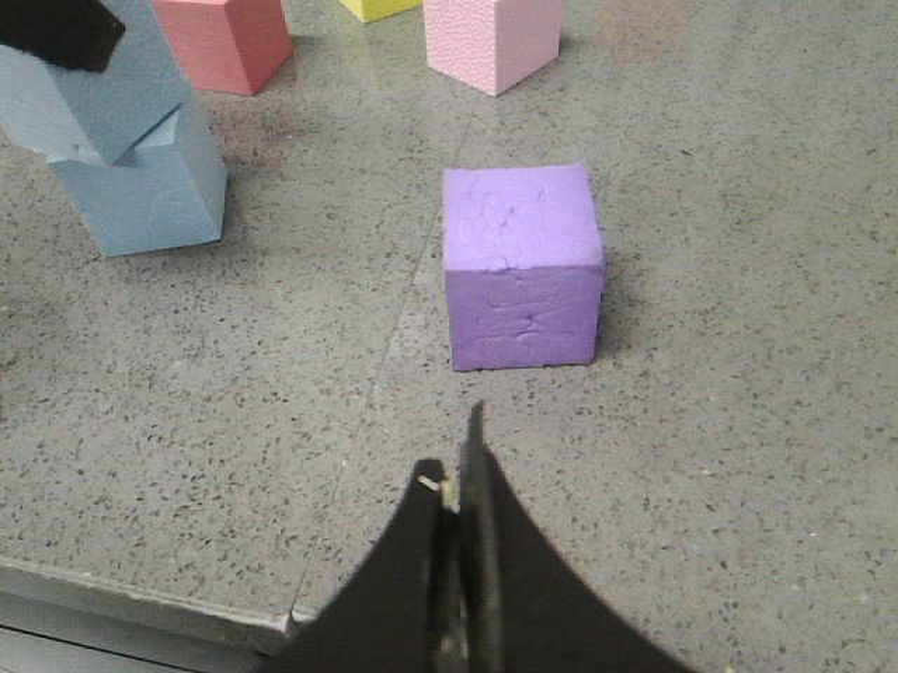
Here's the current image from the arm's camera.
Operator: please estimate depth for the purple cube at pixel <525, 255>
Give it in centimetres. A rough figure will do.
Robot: 25 centimetres.
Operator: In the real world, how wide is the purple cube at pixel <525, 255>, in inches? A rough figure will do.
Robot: 2 inches.
